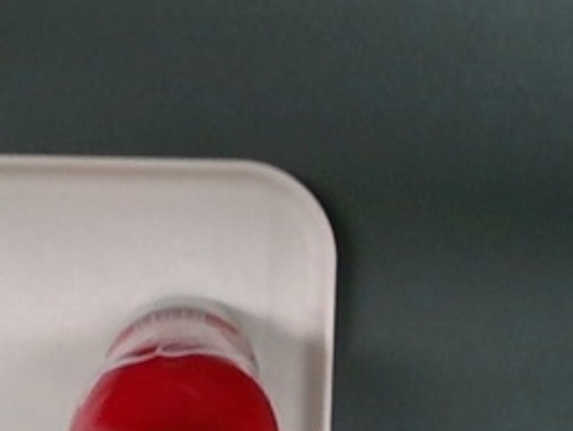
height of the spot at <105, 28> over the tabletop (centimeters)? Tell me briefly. The spot at <105, 28> is 0.0 cm above the tabletop.
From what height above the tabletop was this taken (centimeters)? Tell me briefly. The lens's height over the tabletop is 31.5 cm.
